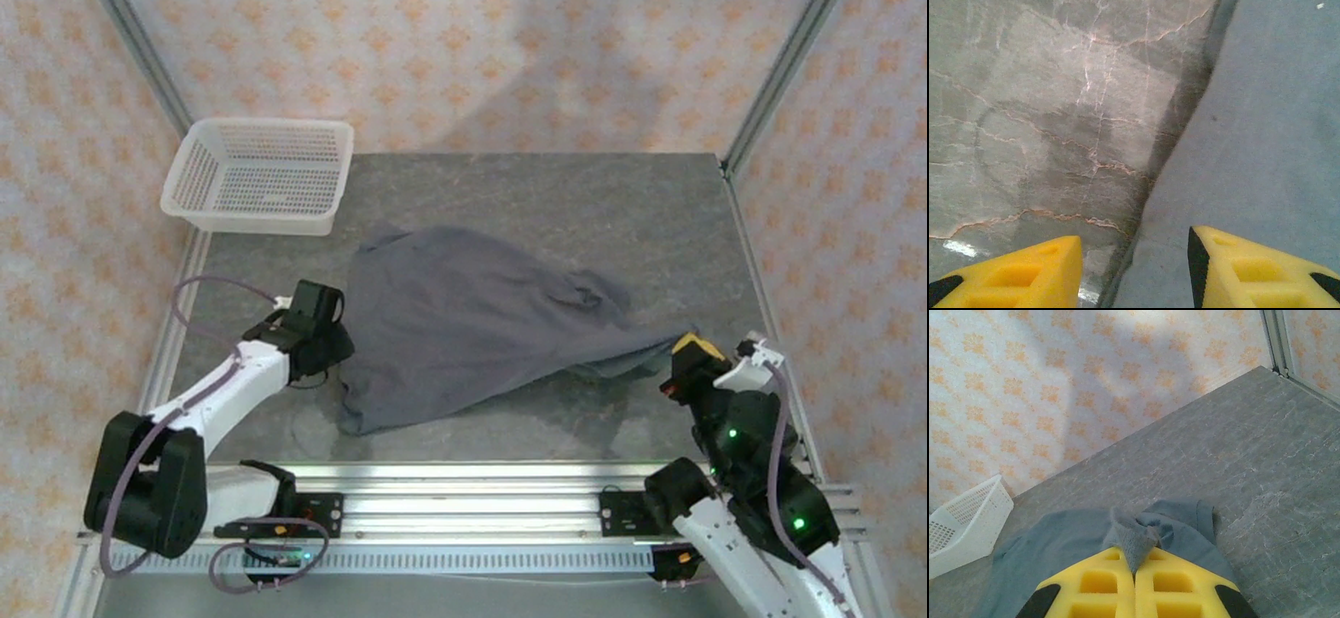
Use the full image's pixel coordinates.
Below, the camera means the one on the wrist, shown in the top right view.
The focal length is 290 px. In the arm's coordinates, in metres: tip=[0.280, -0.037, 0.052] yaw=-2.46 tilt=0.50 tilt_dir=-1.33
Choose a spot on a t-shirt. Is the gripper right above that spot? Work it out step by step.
T-shirt: pixel (1283, 119)
Going straight down, the gripper lands at: (1114, 208)
Offset right in the picture: about 0.089 m
Offset up in the picture: about 0.041 m
Picture right, in the arm's axes = (cos(yaw), sin(yaw)) = (cos(-2.46), sin(-2.46)) = (-0.777, -0.630)
Picture up, in the arm's axes = (-sin(yaw), cos(yaw)) = (0.630, -0.777)
Move = offset right * picture right + offset up * picture up = 0.089 * (-0.777, -0.630) + 0.041 * (0.630, -0.777) = (-0.043, -0.088) m
Goal = tip + move = (0.280, -0.037) + (-0.043, -0.088) = (0.237, -0.125) m
Length of the move = sqrt((-0.043)^2 + (-0.088)^2) = 0.098 m
Lined up (within 0.02 m)? 0.098 >= 0.02, so no
